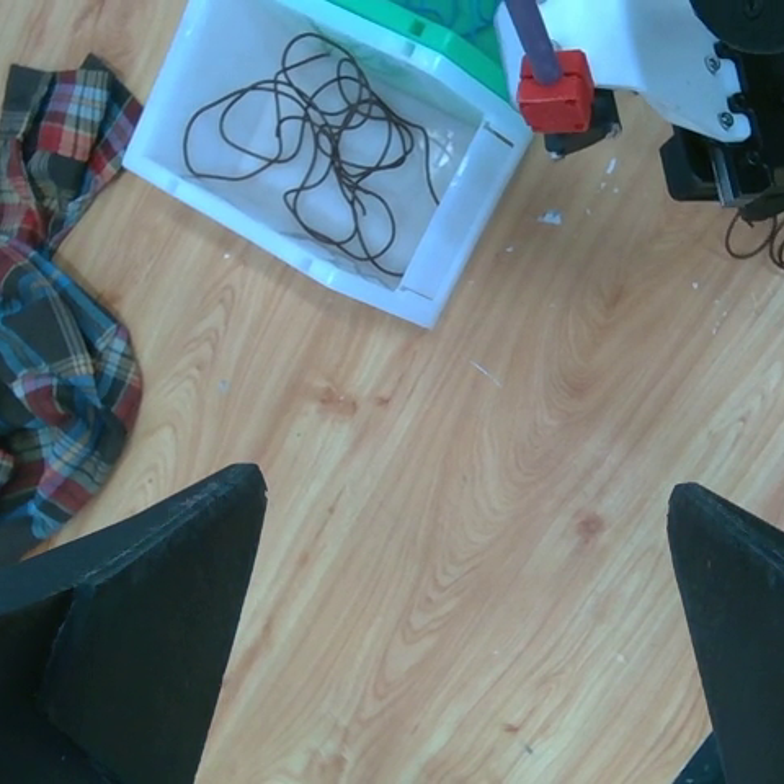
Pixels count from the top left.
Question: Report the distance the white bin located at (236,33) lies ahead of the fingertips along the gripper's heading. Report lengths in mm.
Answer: It's 305 mm.

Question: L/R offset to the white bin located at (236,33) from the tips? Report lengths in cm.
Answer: Roughly 12.8 cm left for the white bin located at (236,33).

